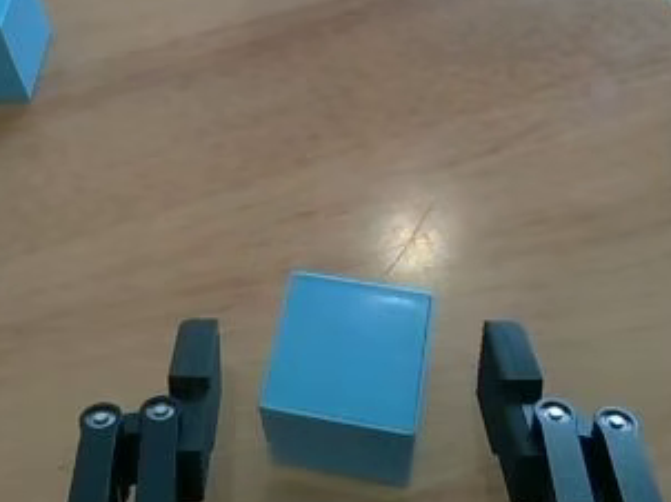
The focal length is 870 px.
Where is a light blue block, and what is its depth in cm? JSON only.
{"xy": [349, 372], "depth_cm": 16.5}
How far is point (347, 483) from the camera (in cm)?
18.4
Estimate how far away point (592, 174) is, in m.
0.232
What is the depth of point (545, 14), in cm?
27.3
